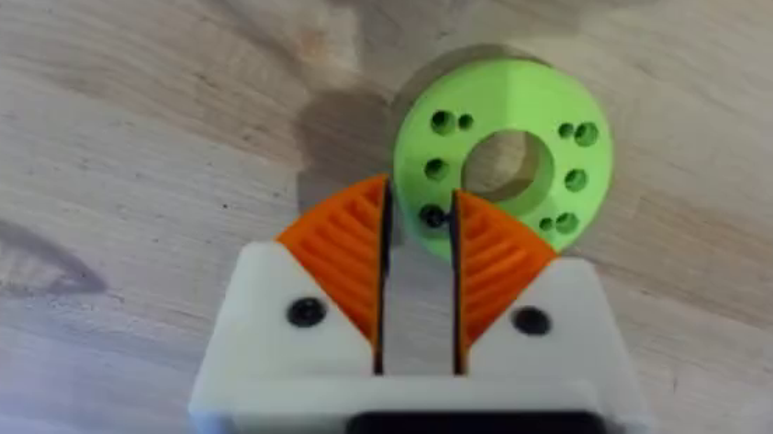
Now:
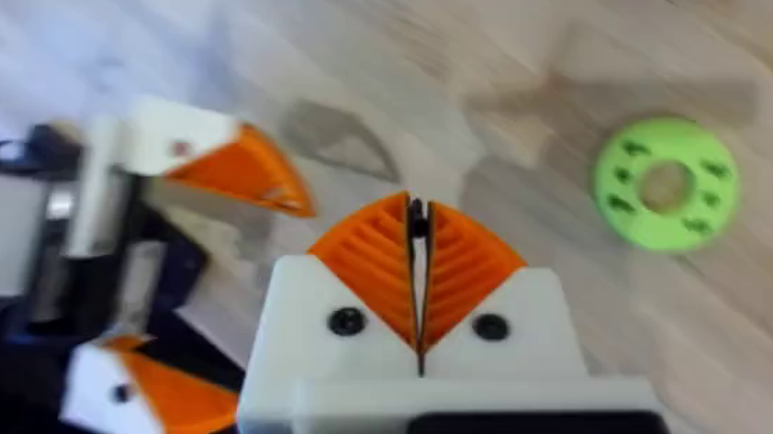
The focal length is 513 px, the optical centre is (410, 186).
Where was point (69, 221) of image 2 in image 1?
out of view
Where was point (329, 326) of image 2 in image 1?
on the gripper
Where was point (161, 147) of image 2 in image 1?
out of view
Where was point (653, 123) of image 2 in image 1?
[475, 75]
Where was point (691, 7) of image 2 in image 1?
out of view
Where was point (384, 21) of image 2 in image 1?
out of view
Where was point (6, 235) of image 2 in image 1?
out of view
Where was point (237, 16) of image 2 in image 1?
out of view
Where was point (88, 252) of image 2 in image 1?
out of view
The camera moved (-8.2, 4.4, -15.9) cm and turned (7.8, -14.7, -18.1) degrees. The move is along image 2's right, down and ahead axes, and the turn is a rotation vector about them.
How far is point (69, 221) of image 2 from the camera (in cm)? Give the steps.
Match in image 1: out of view, so can't triangulate
Estimated depth ≈ 24.6 cm
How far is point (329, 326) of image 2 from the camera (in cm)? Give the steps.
Match in image 1: it moves with the camera, so can't triangulate
Estimated depth ≈ 13.8 cm
